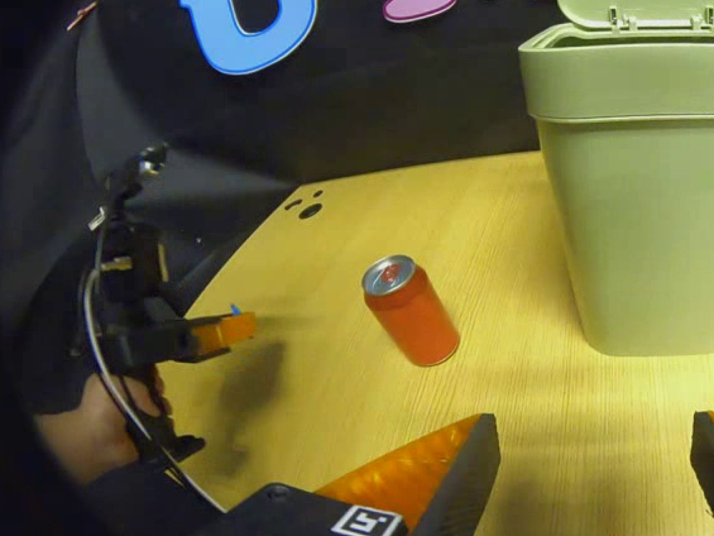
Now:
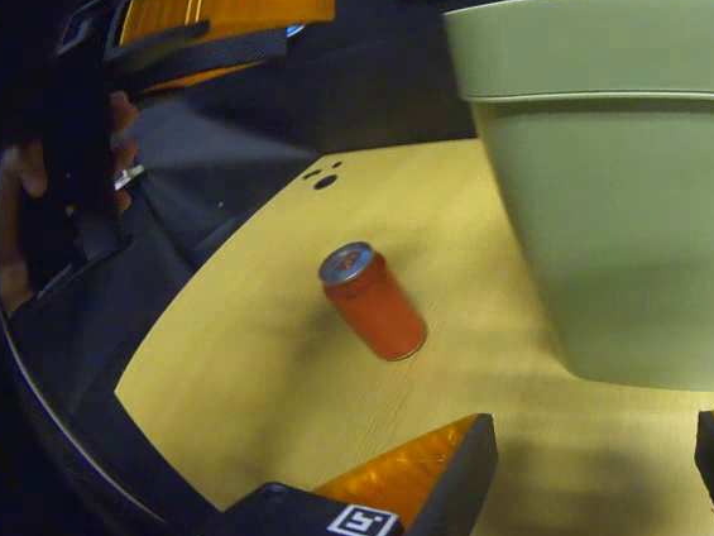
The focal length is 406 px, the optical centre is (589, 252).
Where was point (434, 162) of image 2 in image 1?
[420, 185]
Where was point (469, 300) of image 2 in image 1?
[492, 305]
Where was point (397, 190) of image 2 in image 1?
[390, 213]
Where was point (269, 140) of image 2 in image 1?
[247, 173]
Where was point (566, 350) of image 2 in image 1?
[602, 339]
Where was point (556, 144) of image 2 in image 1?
[611, 158]
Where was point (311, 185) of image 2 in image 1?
[295, 214]
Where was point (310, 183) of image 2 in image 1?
[293, 213]
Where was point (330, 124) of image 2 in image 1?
[309, 153]
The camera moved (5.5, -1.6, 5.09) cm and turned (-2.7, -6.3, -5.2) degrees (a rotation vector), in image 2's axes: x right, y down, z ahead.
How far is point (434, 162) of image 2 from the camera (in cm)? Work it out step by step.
Same point in image 1: (420, 185)
Lens distortion: too large to triangulate
Depth ≈ 65.4 cm
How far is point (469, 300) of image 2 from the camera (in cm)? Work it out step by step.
Same point in image 1: (492, 305)
Lens distortion: too large to triangulate
Depth ≈ 39.2 cm
